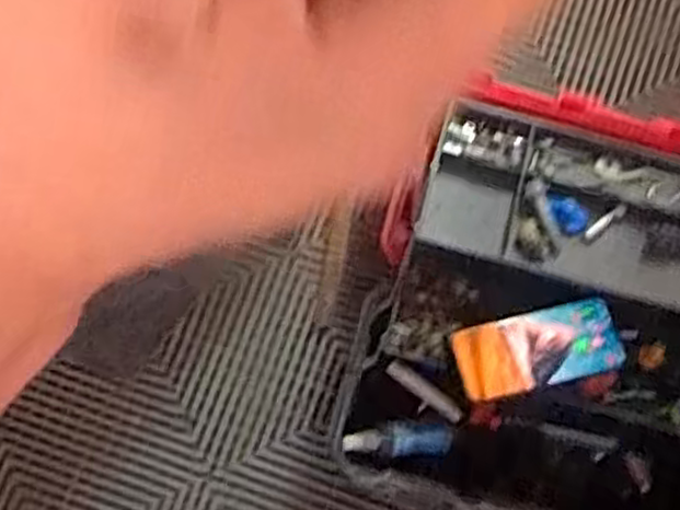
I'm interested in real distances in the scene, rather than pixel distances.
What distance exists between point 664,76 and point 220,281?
63.0 cm

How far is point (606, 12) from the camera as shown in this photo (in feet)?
3.493

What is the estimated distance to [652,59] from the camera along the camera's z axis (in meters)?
1.059

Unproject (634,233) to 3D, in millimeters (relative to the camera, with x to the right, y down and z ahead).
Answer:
(290, -21, 796)

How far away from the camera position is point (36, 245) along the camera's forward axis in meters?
0.147

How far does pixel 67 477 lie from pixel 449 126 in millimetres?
575

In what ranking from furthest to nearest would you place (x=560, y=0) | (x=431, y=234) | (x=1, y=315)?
(x=560, y=0), (x=431, y=234), (x=1, y=315)

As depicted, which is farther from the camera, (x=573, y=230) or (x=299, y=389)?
(x=299, y=389)

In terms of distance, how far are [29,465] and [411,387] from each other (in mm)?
439

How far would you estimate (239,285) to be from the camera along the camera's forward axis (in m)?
0.962

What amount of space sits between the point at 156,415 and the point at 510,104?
0.526 m

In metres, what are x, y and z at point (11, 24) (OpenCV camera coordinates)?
(-0.050, -0.035, 0.122)

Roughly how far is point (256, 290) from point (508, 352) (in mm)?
321

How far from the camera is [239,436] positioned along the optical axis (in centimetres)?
93.5

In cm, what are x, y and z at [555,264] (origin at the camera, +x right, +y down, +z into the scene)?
(20.6, 0.9, 77.3)

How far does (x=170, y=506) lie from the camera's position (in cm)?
91.3

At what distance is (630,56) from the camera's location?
41.75 inches

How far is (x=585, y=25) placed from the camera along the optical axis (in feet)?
3.464

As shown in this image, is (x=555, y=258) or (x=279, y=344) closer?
(x=555, y=258)

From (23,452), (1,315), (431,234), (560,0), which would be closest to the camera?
(1,315)

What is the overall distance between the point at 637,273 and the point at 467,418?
251mm

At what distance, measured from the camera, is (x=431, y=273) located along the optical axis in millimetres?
833

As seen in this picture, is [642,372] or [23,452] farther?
[23,452]
